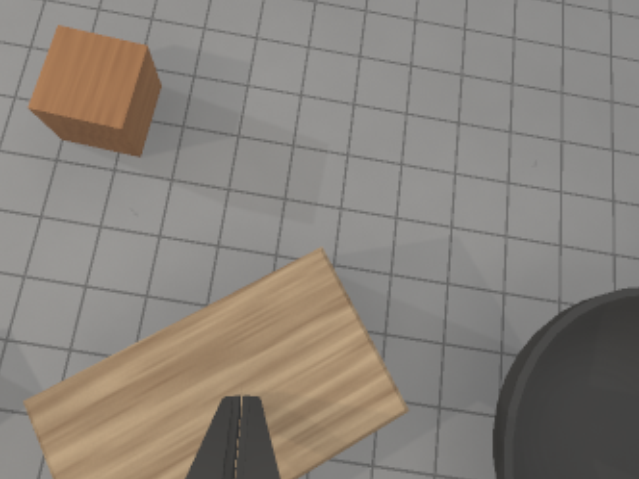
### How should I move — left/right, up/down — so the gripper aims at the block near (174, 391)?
2.1 centimetres to the left and 0.3 centimetres up

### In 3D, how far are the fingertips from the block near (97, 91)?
12.5 centimetres

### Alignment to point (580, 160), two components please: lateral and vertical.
15.9 centimetres to the right and 5.7 centimetres up

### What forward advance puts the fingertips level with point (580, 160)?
10.4 centimetres

